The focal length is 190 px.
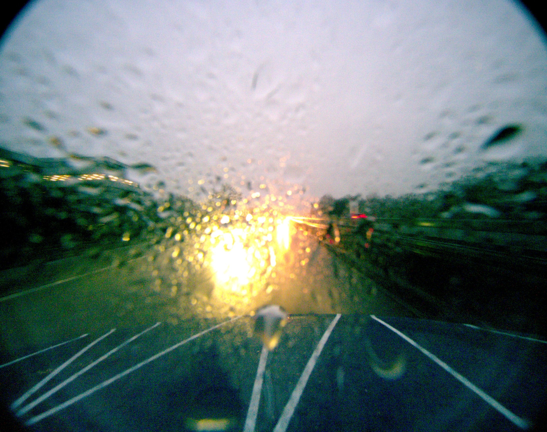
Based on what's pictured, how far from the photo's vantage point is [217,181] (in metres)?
41.5

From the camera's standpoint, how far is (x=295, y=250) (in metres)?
9.17

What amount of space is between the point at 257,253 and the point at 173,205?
55.5m

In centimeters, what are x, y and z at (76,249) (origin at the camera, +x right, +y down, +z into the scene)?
(-1752, 273, 1695)

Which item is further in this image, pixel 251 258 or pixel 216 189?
pixel 216 189

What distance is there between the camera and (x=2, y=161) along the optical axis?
2209 centimetres

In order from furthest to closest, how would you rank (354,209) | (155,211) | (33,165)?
(354,209) → (155,211) → (33,165)

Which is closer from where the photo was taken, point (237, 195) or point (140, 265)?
point (140, 265)

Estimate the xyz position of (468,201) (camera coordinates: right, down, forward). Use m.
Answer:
(24.11, -1.99, 23.84)

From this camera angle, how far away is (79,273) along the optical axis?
626 centimetres

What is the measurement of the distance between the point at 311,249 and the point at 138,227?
40.3m

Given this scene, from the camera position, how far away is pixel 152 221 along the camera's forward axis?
43.5 metres

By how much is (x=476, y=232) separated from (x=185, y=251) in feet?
34.6

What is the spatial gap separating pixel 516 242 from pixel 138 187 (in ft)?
260

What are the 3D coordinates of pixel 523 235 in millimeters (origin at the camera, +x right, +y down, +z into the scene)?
(3552, 244, 2740)

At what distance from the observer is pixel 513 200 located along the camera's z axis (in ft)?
61.0

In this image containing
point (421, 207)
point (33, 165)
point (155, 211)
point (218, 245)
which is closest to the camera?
point (218, 245)

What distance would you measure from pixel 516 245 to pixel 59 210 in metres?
42.6

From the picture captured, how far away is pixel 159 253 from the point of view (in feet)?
32.2

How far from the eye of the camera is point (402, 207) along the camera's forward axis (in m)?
41.4

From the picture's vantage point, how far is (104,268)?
268 inches

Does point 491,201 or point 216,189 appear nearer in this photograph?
point 491,201

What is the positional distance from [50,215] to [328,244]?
33530 mm
